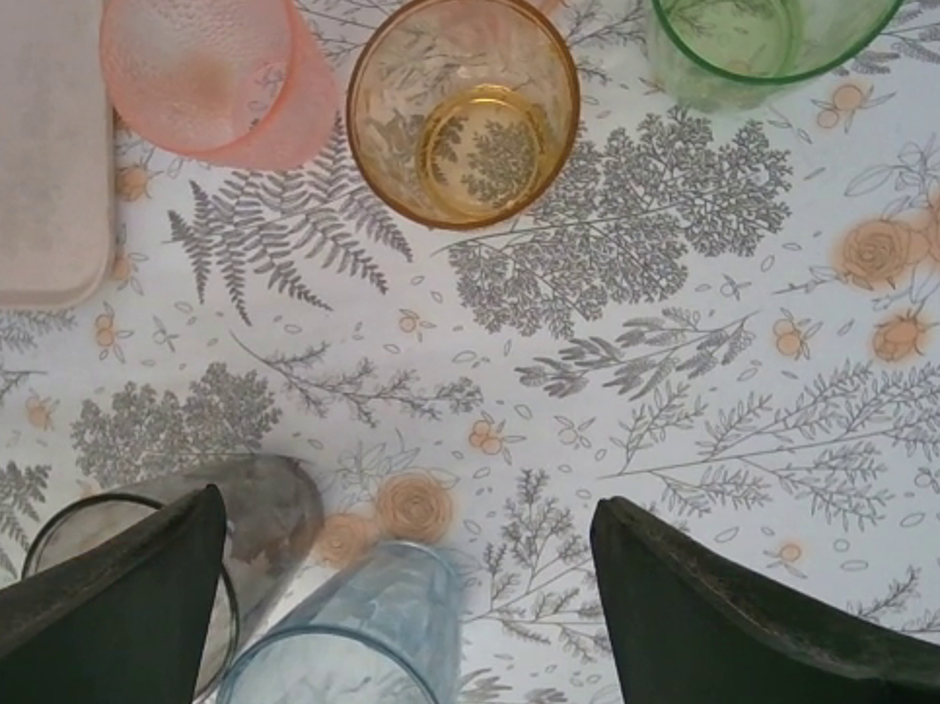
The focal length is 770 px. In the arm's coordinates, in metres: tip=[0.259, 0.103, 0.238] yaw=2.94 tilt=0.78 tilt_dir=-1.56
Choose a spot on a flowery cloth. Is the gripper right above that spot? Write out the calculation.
Flowery cloth: pixel (754, 327)
Going straight down, the gripper lands at: (508, 402)
Offset right in the picture ~ 0.110 m
Offset up in the picture ~ 0.037 m
Picture right, in the arm's axes = (cos(yaw), sin(yaw)) = (cos(2.94), sin(2.94)) = (-0.980, 0.200)
Picture up, in the arm's axes = (-sin(yaw), cos(yaw)) = (-0.200, -0.980)
Move = offset right * picture right + offset up * picture up = 0.110 * (-0.980, 0.200) + 0.037 * (-0.200, -0.980) = (-0.115, -0.014) m
Goal = tip + move = (0.259, 0.103) + (-0.115, -0.014) = (0.144, 0.089) m
Length of the move = sqrt((-0.115)**2 + (-0.014)**2) = 0.116 m
Lined up (within 0.02 m)? 0.116 >= 0.02, so no
